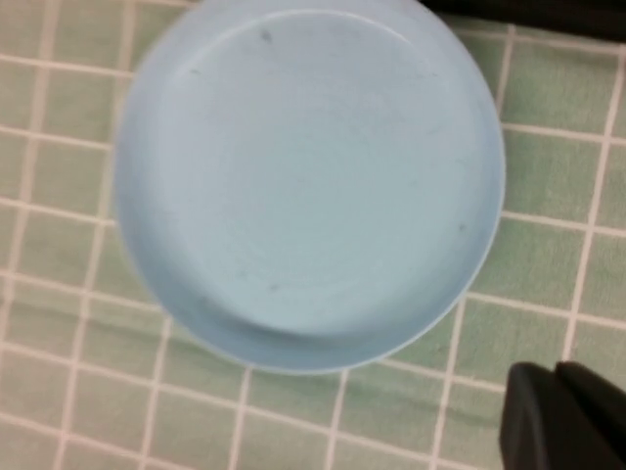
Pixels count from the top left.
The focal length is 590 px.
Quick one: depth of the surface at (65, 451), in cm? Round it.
36
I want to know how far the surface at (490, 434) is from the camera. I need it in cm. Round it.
31
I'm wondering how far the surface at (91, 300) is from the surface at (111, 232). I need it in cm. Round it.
4
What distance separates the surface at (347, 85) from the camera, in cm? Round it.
32
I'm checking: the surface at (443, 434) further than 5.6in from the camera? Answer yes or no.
yes
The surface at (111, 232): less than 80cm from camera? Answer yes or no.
yes
